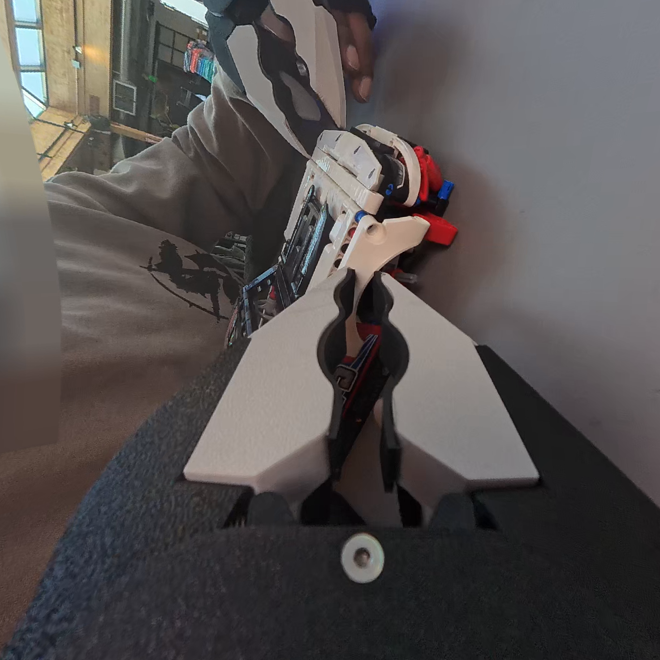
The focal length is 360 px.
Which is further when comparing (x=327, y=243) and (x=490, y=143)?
(x=327, y=243)

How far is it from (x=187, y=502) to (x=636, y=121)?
0.468ft

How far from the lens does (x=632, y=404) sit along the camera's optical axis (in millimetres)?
87

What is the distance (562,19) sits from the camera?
4.52 inches

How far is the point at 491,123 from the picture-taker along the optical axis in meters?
0.142

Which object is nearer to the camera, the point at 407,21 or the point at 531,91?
the point at 531,91

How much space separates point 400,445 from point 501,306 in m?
0.083

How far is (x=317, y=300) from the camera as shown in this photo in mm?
113

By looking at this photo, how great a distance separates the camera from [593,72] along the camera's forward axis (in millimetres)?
103

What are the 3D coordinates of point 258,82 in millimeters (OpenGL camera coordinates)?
(-45, 159, -224)

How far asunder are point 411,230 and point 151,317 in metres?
0.272

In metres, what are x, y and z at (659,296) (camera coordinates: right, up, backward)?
(0.083, 0.009, -0.083)

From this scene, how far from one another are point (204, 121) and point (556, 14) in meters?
0.374

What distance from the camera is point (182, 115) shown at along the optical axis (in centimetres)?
473.2

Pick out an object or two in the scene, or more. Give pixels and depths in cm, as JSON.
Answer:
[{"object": "car", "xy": [354, 201], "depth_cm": 15.7}]

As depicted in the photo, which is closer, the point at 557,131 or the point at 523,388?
the point at 523,388

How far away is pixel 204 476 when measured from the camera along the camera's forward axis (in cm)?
6.8

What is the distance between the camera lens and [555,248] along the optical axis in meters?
0.110
